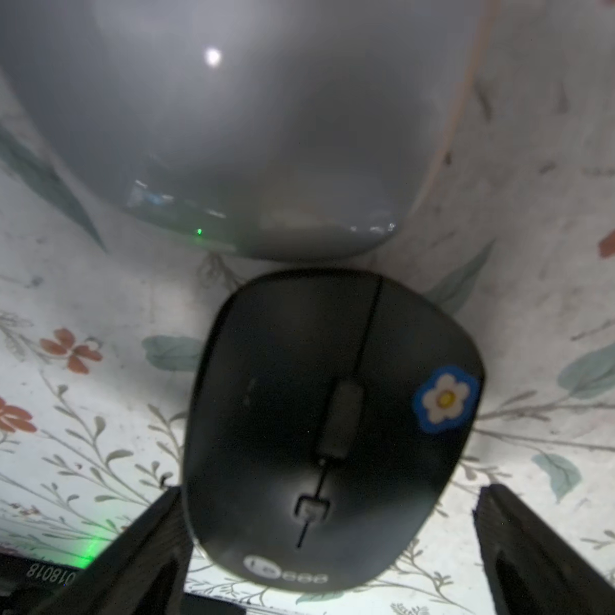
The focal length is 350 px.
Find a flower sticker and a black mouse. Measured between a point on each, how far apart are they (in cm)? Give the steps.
Flower sticker: at (443, 402), depth ~ 6.9 cm
Black mouse: at (303, 492), depth ~ 7.0 cm
Offset across the image ~ 3.3 cm
Depth offset = 7.0 - 6.9 = 0.1 cm
Total distance = sqrt(offset across the image**2 + depth offset**2) = sqrt(3.3**2 + 0.1**2) = 3.3 cm
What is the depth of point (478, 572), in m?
0.14
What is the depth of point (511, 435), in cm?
9.4
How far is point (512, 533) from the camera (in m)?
0.08
